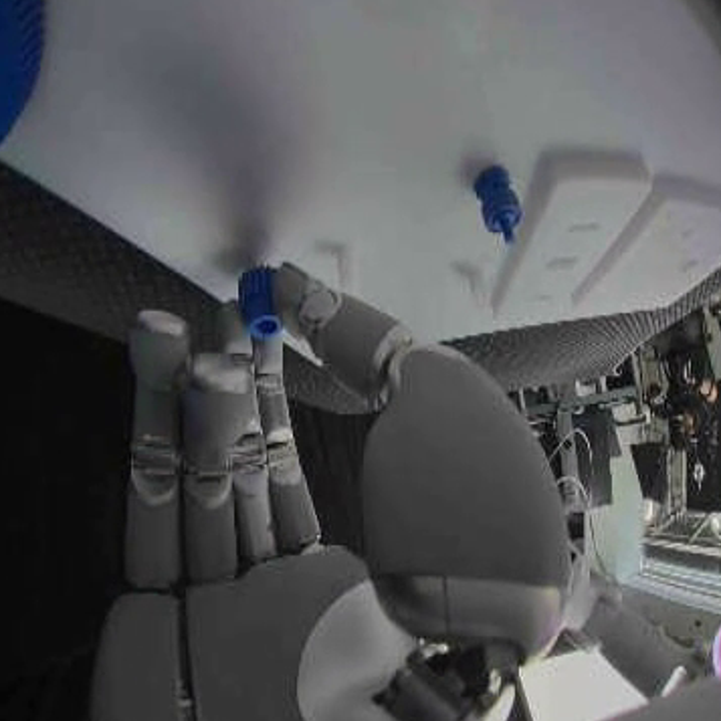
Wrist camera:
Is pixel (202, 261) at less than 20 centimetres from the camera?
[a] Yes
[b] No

a

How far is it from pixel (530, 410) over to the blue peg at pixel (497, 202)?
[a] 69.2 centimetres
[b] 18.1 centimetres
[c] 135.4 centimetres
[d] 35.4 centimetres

c

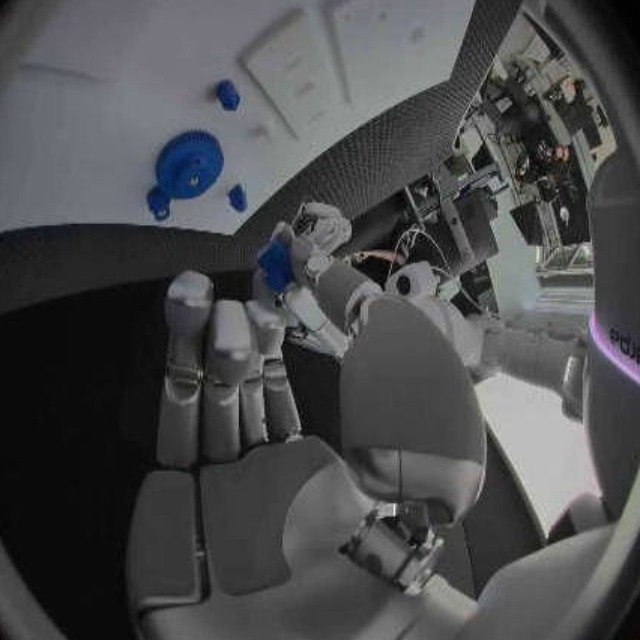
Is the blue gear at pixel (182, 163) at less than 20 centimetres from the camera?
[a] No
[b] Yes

b

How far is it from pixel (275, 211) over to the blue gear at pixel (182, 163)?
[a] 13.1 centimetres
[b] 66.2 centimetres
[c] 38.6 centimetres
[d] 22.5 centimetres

d

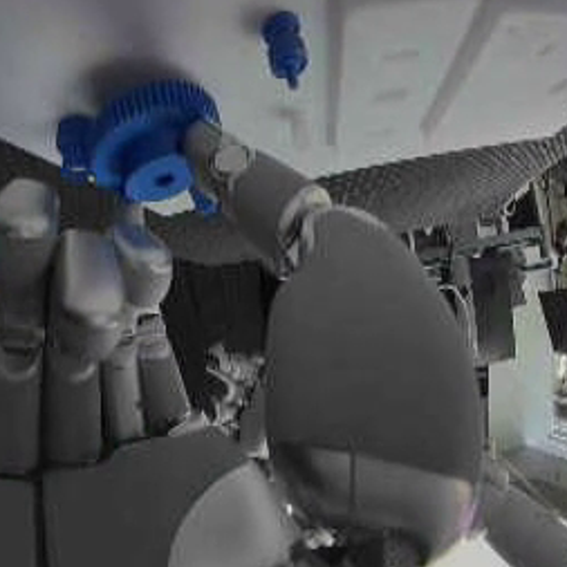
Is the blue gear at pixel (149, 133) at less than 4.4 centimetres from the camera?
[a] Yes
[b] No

b

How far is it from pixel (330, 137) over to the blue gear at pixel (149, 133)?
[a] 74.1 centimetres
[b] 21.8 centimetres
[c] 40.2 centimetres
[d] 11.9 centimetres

d

